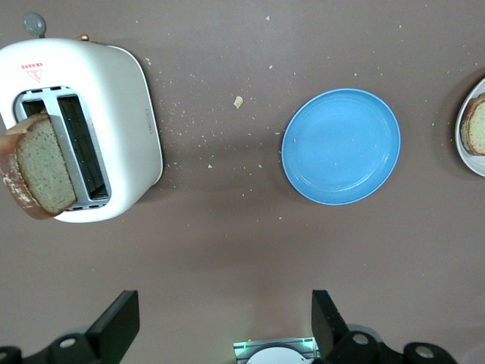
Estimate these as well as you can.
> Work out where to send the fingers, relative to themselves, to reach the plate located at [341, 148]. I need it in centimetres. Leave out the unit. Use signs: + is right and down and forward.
(18, -10, 35)
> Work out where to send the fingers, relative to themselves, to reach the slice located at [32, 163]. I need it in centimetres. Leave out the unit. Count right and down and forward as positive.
(-21, -7, 15)
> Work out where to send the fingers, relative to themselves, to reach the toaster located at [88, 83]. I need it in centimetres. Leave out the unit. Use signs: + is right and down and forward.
(-17, -16, 18)
